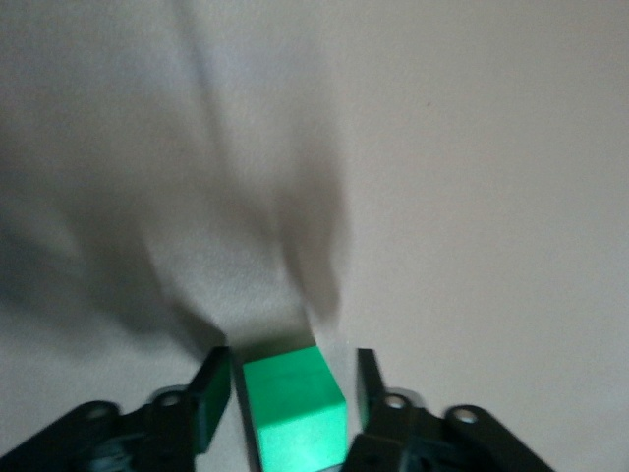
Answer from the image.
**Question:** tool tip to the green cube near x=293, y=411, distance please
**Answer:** About 2.9 cm

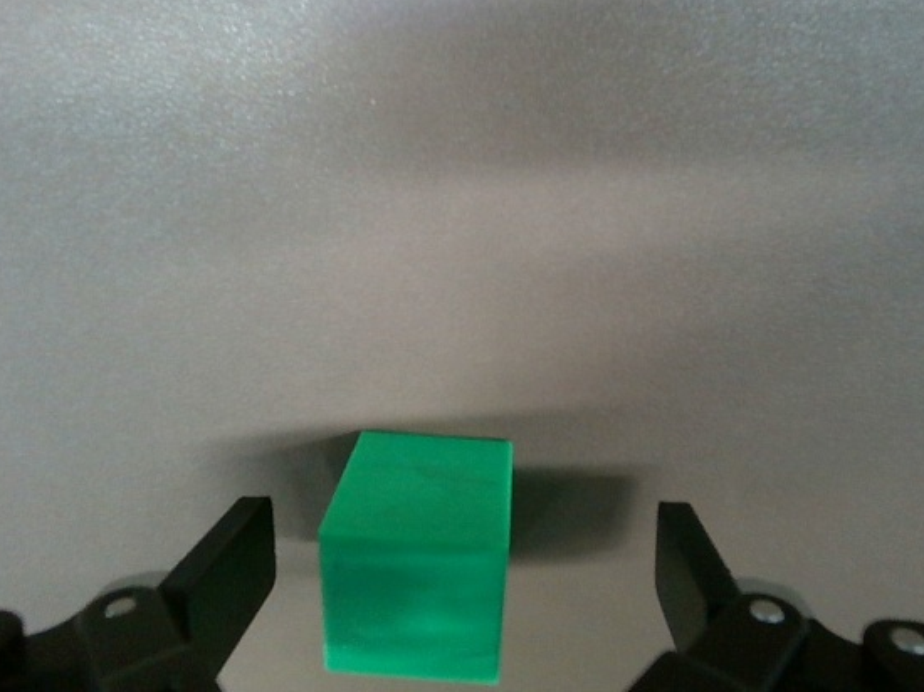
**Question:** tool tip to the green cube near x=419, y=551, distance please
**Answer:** About 5.2 cm

